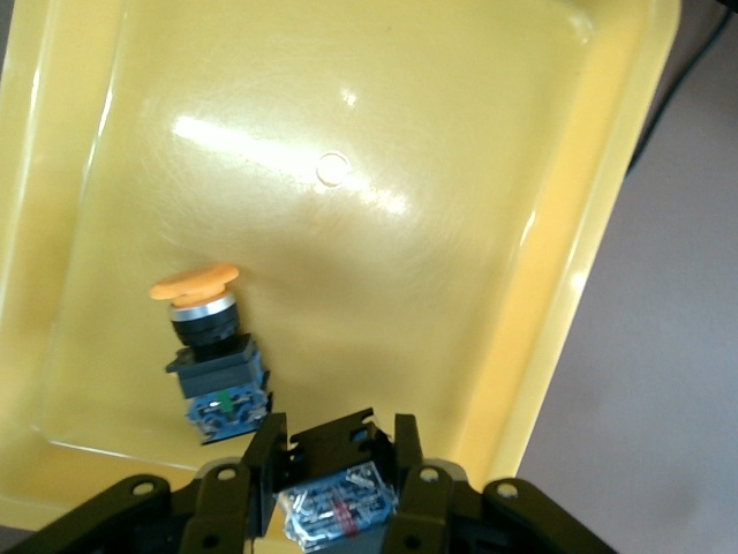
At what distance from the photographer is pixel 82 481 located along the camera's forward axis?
8.50 inches

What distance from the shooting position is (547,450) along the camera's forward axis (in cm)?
26.4

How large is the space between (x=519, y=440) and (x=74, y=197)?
0.247 meters

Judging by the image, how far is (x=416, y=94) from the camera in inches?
8.61

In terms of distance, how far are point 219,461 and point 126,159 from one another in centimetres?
15.3

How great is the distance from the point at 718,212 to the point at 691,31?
10.0cm

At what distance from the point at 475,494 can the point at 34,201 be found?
205 mm

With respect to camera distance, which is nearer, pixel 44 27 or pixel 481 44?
pixel 44 27

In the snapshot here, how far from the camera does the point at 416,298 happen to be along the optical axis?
236 mm

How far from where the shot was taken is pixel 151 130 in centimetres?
20.6

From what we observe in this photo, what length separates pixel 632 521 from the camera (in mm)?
281

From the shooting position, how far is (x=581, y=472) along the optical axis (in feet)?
0.884

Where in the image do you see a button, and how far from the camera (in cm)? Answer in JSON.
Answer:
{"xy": [340, 498], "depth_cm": 13.7}

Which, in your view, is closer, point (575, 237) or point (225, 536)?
point (225, 536)

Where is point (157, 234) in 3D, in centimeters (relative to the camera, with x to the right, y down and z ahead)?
(-10.3, -2.1, 21.4)

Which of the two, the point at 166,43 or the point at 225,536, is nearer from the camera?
the point at 225,536

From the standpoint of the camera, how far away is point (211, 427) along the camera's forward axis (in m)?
0.208

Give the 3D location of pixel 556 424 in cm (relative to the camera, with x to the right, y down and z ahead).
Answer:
(10.9, 8.6, 26.2)
